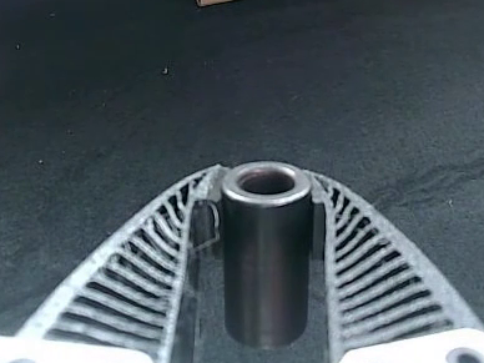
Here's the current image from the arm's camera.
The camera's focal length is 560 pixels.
The sleeve measures 0.7 inches across.
Physically, the sleeve is about 1.6 inches in length.
The distance from the camera to the sleeve is 4.7 inches.
